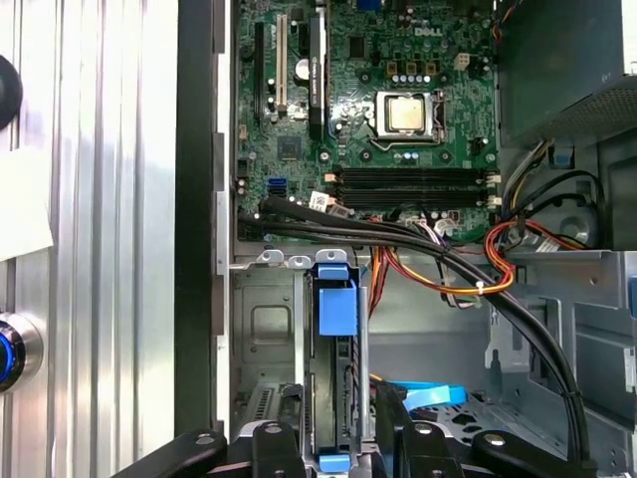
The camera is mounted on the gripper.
* **width across the processor chip at 405,112:** 3.4 centimetres.
* **distance from the motherboard at 365,97 to the processor chip at 405,112:** 4.0 centimetres.
* **the processor chip at 405,112 camera distance:** 36.5 centimetres.
